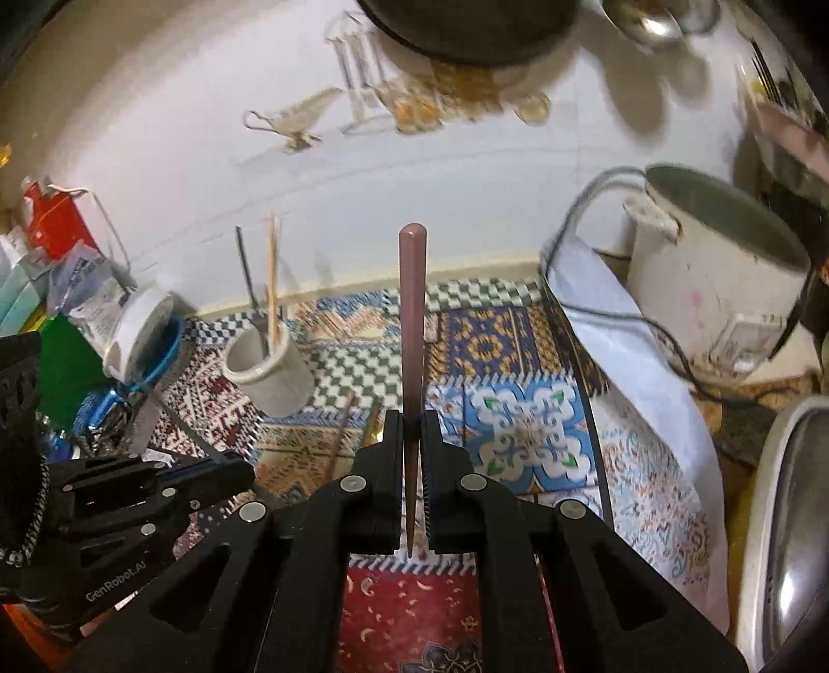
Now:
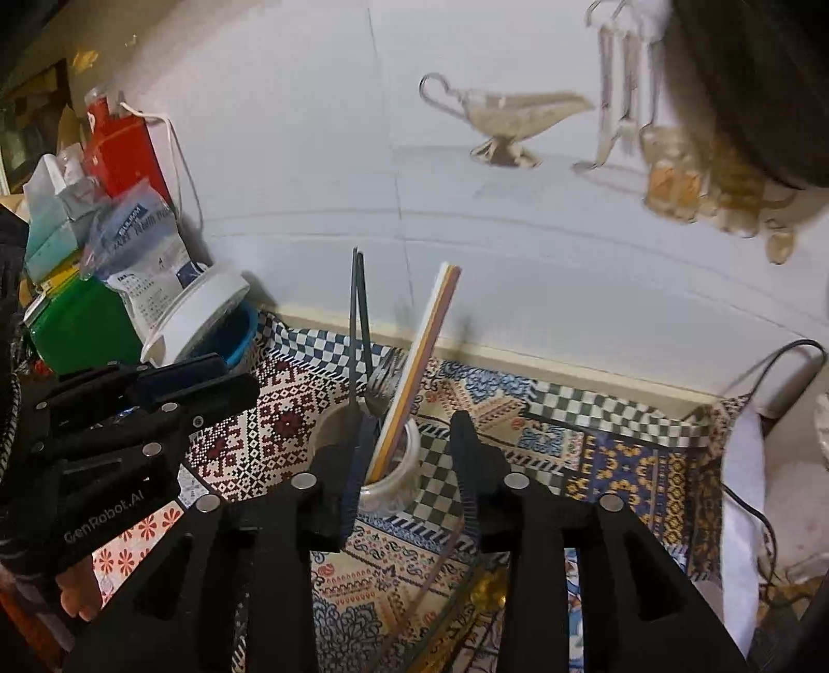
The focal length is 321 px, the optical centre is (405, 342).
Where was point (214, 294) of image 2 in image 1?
[146, 304]
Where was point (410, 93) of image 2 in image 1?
[239, 126]
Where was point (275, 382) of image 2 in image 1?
[206, 363]
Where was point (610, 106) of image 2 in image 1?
[352, 84]
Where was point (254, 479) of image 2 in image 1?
[202, 430]
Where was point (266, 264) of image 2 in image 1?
[180, 278]
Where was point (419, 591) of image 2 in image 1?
[330, 460]
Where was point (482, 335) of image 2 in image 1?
[339, 271]
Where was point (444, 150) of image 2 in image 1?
[267, 154]
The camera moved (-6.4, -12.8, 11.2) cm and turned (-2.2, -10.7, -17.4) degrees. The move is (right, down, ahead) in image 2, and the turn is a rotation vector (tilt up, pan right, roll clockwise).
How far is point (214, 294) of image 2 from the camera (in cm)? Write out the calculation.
Match in image 1: (146, 304)
Lens distortion: too large to triangulate
Depth: about 32.5 cm
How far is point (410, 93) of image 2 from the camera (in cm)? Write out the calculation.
Match in image 1: (239, 126)
Lens distortion: too large to triangulate
Depth: about 19.6 cm
